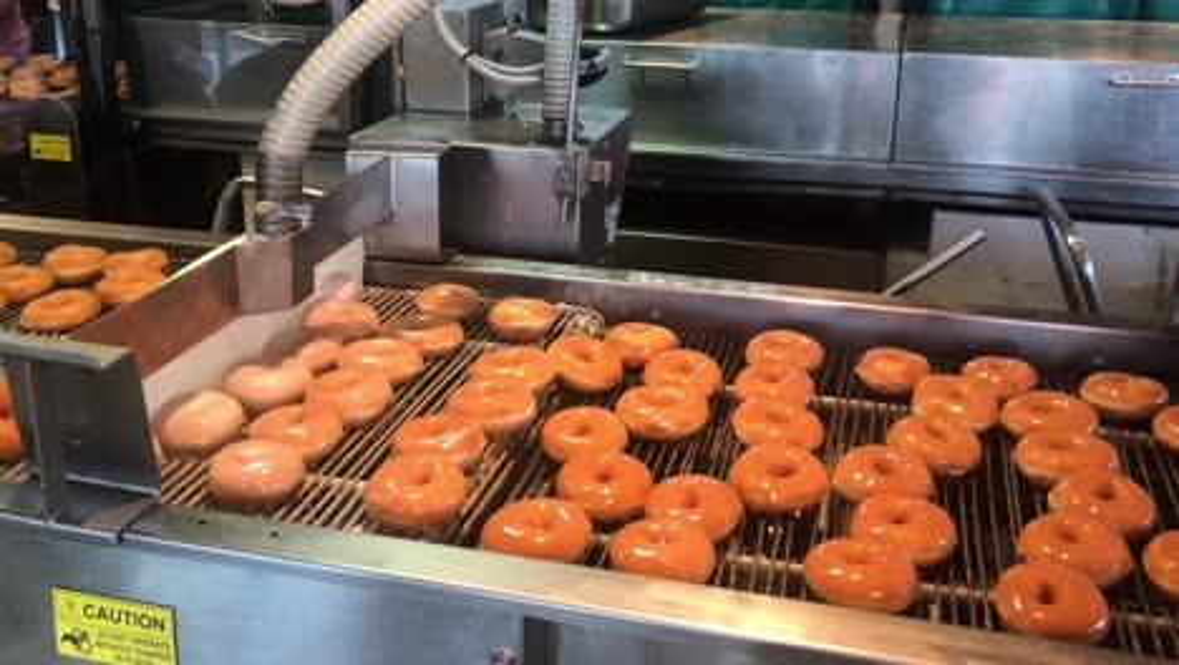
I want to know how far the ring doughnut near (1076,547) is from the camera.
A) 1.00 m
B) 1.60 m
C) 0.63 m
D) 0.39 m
B) 1.60 m
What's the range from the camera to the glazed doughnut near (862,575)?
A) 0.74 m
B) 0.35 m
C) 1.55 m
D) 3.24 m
C) 1.55 m
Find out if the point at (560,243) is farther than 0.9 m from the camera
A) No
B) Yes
B) Yes
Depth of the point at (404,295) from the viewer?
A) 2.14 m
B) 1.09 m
A) 2.14 m
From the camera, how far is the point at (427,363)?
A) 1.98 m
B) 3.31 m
A) 1.98 m
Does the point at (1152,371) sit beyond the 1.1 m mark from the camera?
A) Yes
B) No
A) Yes
